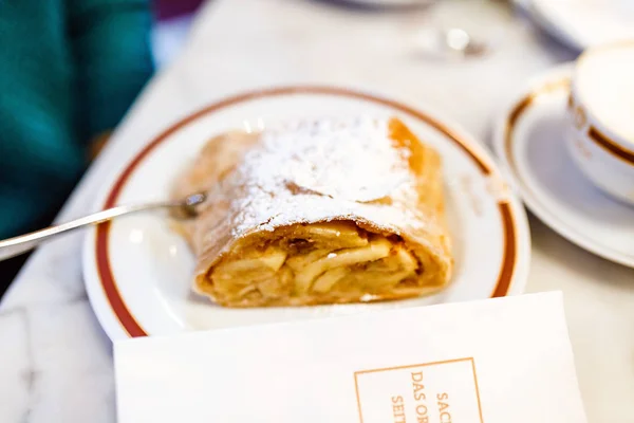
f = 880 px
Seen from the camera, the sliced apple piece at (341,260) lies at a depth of thirty-seven centimetres.
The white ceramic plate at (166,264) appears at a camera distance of thirty-eight centimetres.
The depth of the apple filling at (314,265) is thirty-seven centimetres.
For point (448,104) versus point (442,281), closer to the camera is point (442,281).
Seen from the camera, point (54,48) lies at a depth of forty-six centimetres.
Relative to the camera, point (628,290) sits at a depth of thirty-eight centimetres.
